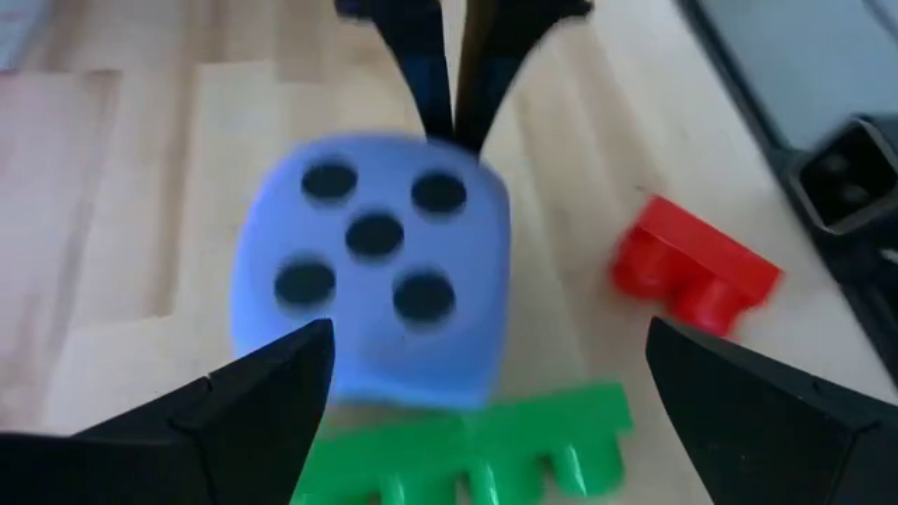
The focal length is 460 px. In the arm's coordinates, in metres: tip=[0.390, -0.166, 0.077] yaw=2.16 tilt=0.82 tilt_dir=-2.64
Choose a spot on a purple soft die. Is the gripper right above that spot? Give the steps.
Purple soft die: pixel (375, 236)
Spot straight below the gripper: (488, 347)
Error right in the image ≈ -0.031 m
Error up in the image ≈ 0.029 m
Image right, in the arm's axes = (cos(yaw), sin(yaw)) = (cos(2.16), sin(2.16)) = (-0.556, 0.831)
Image up, in the arm's axes = (-sin(yaw), cos(yaw)) = (-0.831, -0.556)
Move = error right × image right + error up × image up = -0.031 × (-0.556, 0.831) + 0.029 × (-0.831, -0.556) = (-0.007, -0.042) m
New position = tip + move = (0.390, -0.166) + (-0.007, -0.042) = (0.383, -0.208) m
Length of the move = √((-0.007)² + (-0.042)²) = 0.043 m
Lined up (within 0.02 m)? 0.043 ≥ 0.02, so no
